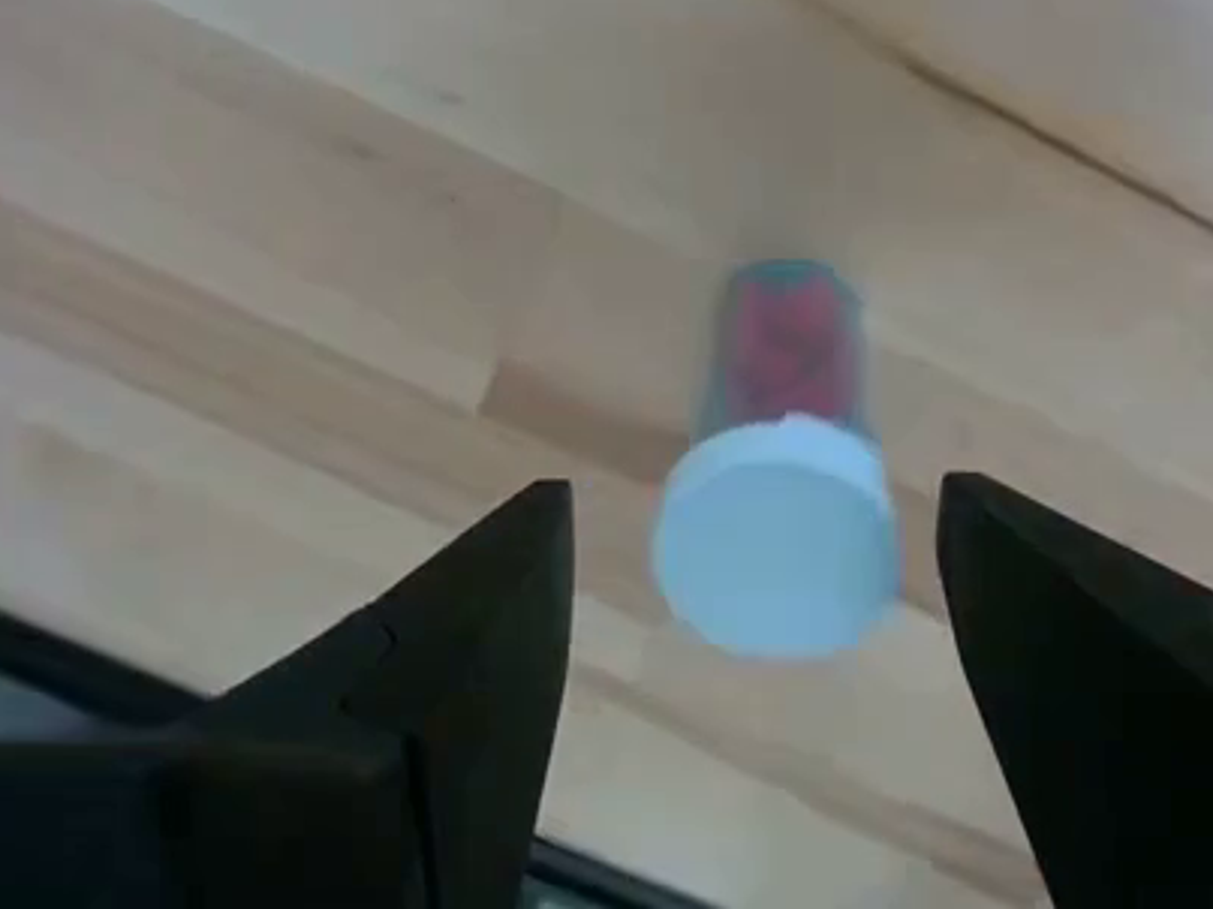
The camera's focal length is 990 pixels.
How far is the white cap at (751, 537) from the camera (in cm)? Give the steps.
Actual span ≈ 2.4 cm
Edge pixels: (654, 537), (895, 537)
Apparent span = 895 - 654 = 241 px
Distance = focal length * actual span / apparent span = 990 * 2.4 / 241 = 9.9 cm
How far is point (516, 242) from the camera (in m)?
0.159
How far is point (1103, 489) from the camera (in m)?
0.159
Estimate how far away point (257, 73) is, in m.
0.154
